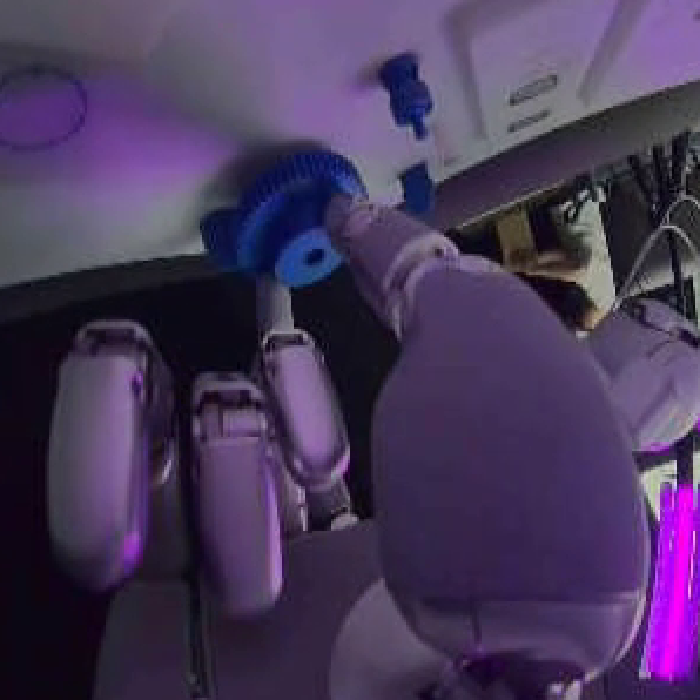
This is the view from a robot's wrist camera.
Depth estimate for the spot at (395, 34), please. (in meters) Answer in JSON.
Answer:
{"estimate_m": 0.072}
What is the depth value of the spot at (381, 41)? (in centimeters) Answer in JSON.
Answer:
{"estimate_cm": 7.4}
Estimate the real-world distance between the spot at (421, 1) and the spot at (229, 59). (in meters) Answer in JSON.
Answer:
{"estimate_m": 0.051}
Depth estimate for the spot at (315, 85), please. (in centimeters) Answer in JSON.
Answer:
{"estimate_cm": 8.6}
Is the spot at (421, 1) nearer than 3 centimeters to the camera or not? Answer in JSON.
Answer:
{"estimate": false}
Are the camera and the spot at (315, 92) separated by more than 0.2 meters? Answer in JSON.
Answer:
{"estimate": false}
